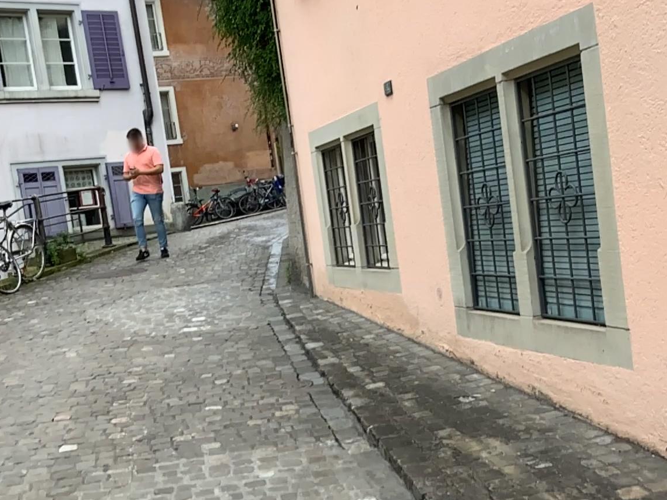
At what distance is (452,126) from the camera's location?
498 centimetres

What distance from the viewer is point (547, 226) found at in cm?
414

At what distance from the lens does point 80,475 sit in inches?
166

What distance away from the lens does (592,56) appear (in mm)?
3550

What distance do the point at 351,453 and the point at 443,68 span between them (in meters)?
2.00

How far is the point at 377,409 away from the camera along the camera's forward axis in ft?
15.3

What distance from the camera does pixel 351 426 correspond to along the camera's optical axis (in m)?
4.57

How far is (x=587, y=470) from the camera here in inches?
137

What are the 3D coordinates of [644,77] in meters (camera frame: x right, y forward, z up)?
(1.08, 3.25, 0.60)

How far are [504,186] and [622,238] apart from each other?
1.07m

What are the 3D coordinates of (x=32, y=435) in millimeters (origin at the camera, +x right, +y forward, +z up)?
(-1574, 4881, -974)

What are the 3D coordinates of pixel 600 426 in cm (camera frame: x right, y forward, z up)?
(113, 390, -75)

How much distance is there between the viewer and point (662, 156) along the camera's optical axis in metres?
3.21

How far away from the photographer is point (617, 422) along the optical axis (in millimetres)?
3721
